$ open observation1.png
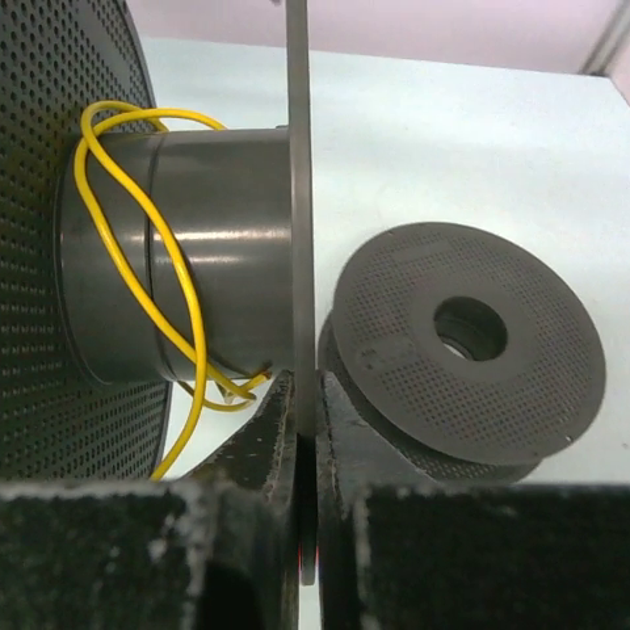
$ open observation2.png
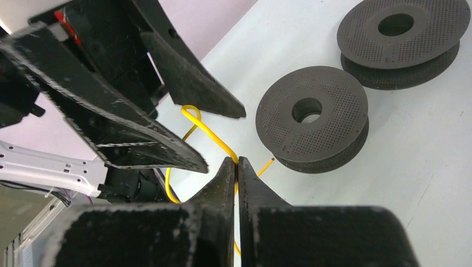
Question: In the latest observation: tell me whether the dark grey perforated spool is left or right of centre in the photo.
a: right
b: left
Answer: a

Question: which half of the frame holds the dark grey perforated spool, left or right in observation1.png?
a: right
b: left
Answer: a

